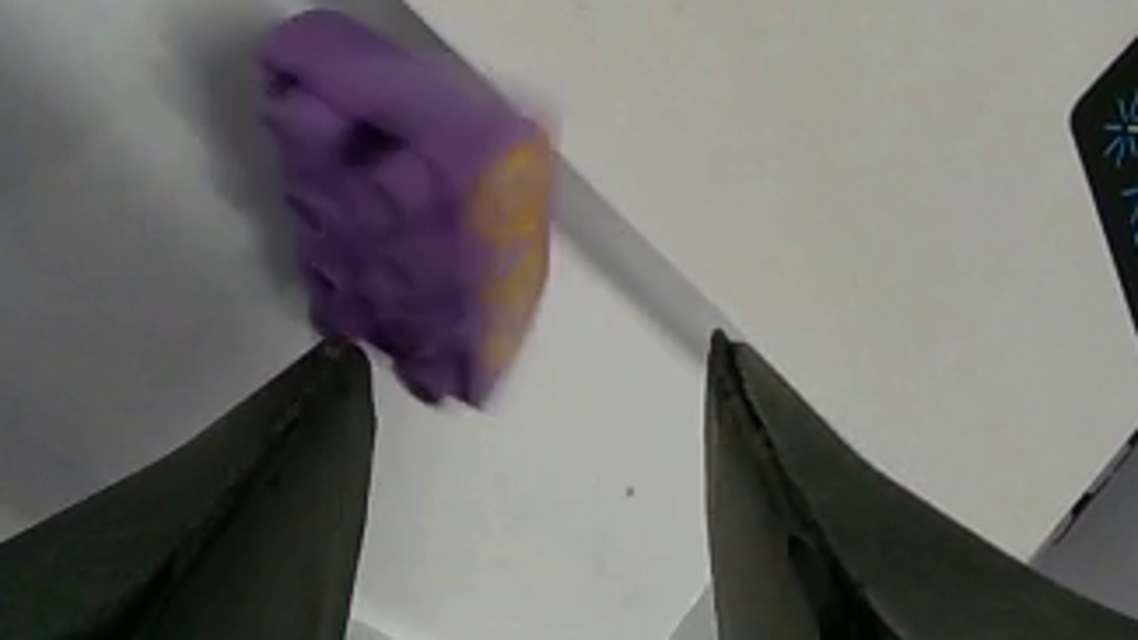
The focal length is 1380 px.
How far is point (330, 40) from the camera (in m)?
0.18
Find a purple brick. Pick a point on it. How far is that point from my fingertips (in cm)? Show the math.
Where the fingertips would meet: pixel (534, 365), depth ≈ 14.9 cm
Purple brick: pixel (418, 176), depth ≈ 17.1 cm
Ahead = object depth - fingertip depth = 17.1 - 14.9 = 2.2 cm
Right of the fingertips ≈ -1.5 cm
Down from the fingertips ≈ -2.1 cm
Total distance = √(ahead² + right² + down²) = √(2.2² + (-1.5)² + (-2.1)²) = 3.4 cm
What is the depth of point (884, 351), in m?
0.31
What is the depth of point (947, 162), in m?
0.30
